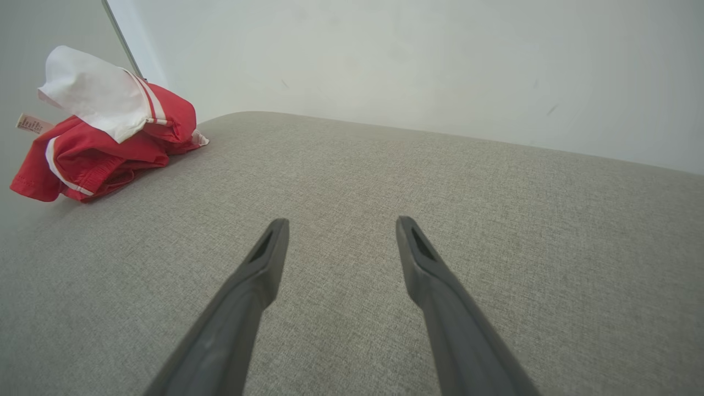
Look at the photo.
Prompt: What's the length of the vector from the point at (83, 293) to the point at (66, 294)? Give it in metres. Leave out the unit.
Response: 0.021

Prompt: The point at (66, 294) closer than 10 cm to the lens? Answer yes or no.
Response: No

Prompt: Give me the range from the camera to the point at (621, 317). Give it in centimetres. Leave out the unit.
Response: 13.5

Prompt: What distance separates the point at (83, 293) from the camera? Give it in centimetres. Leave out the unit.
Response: 20.8

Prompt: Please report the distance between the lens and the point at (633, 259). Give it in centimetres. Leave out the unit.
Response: 16.1

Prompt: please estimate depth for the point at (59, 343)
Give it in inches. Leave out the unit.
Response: 7.2

